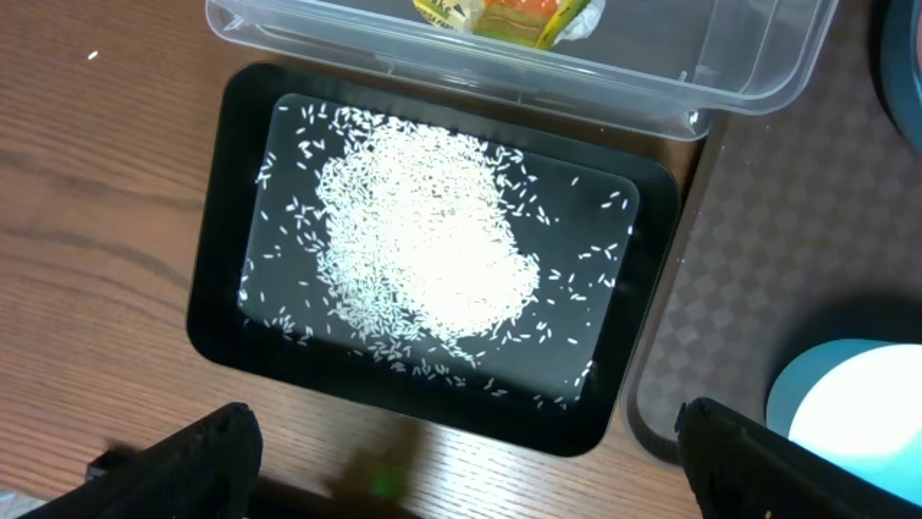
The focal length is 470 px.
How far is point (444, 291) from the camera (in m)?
0.32
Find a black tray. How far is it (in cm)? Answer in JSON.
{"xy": [245, 346], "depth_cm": 32.5}
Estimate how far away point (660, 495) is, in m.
0.33
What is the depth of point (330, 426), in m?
0.34
